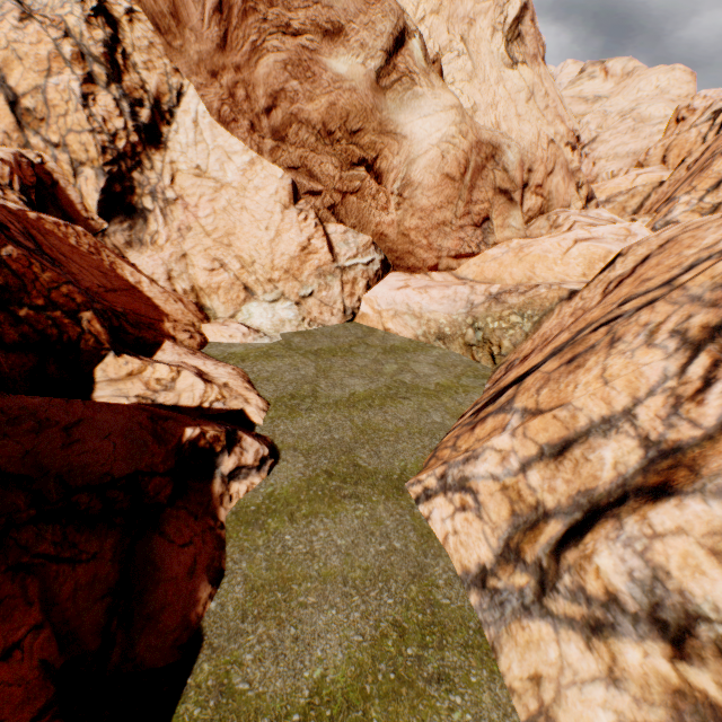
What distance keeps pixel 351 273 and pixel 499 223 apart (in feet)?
26.8

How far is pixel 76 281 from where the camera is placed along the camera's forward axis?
974 cm

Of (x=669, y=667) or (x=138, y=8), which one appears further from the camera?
(x=138, y=8)

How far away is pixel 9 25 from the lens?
12.0 meters

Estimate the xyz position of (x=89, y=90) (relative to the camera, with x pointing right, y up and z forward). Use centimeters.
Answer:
(-961, 957, 1278)

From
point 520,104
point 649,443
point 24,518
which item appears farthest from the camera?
point 520,104

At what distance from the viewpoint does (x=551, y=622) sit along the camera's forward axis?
4.64 m

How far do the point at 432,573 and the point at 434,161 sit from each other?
15316 mm

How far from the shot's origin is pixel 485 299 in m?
13.5

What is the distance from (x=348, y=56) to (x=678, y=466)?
56.9ft

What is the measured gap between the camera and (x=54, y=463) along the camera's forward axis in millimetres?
5473

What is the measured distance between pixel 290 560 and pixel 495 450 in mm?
3865

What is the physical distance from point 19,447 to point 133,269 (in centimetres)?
843

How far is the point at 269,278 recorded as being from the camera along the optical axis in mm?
14367

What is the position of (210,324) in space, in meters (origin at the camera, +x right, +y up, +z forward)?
(-5.29, 1.29, 12.68)

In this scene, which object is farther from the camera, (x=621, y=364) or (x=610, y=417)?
(x=621, y=364)

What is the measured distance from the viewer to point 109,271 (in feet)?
37.1

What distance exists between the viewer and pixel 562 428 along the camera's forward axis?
552 cm

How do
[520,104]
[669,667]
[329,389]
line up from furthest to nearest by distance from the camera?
[520,104] > [329,389] > [669,667]

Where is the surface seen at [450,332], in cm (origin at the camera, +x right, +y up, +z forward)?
(354, 114, 1425)

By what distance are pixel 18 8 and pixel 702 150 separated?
4078cm

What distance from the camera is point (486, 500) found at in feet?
19.9

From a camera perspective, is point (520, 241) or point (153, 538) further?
point (520, 241)
